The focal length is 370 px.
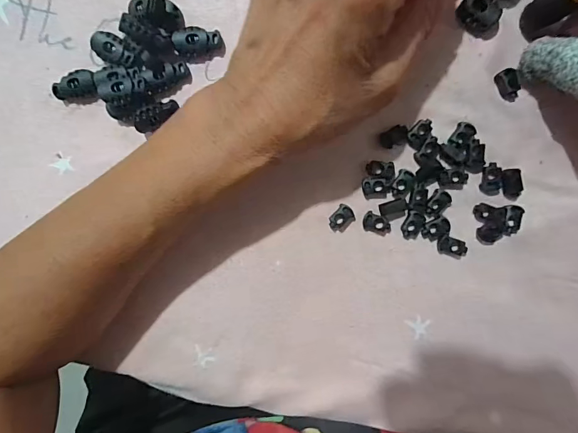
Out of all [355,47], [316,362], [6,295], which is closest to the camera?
[355,47]

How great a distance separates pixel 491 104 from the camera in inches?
8.40

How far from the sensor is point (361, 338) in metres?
0.23

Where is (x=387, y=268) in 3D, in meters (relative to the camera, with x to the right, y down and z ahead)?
(0.060, 0.031, 0.228)

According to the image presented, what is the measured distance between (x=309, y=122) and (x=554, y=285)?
173mm

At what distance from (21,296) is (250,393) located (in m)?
0.15

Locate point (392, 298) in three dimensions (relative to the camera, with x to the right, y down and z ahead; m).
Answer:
(0.063, 0.049, 0.230)

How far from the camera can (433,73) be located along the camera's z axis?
215 mm

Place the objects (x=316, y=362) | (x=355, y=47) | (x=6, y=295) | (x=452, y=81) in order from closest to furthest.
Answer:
(x=355, y=47), (x=6, y=295), (x=452, y=81), (x=316, y=362)

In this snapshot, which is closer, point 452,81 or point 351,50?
point 351,50

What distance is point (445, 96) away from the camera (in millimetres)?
215

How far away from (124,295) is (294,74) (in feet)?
0.53

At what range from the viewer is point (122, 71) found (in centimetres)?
21.5

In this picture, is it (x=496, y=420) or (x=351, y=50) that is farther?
(x=496, y=420)

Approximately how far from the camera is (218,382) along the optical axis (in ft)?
0.81

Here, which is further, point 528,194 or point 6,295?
point 528,194

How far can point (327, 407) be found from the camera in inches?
9.42

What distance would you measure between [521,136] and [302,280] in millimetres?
152

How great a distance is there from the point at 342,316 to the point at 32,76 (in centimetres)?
24.9

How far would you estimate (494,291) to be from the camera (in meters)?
0.22

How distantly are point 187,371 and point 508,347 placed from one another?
19.8 centimetres

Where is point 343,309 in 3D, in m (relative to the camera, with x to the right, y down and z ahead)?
(0.033, 0.057, 0.233)

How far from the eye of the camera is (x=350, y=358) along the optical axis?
0.24m
